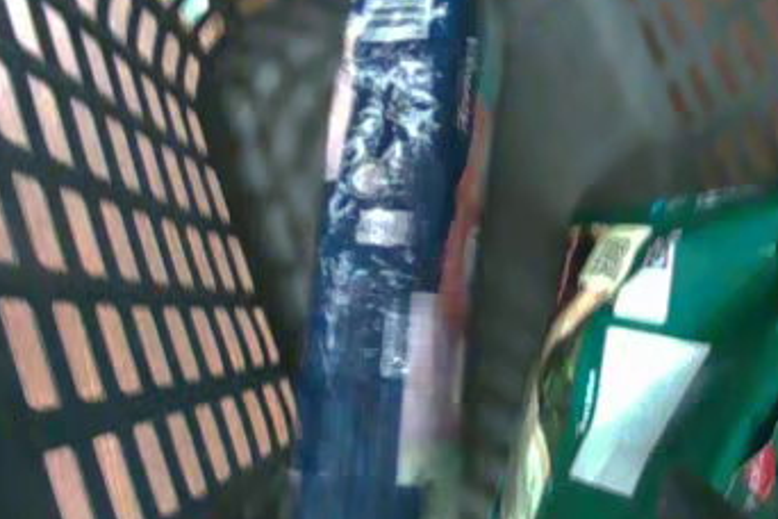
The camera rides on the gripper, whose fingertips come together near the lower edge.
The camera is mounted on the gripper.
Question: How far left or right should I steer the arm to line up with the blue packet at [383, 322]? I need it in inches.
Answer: 1.5 inches to the left.

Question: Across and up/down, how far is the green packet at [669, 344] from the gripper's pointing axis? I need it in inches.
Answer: 2.7 inches to the right, then 3.2 inches down.

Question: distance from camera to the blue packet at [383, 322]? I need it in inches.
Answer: Approximately 11.1 inches.

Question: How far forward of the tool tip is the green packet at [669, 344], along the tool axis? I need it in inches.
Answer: Approximately 6.2 inches.

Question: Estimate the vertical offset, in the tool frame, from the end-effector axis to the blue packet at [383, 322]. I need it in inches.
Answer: 3.1 inches down.

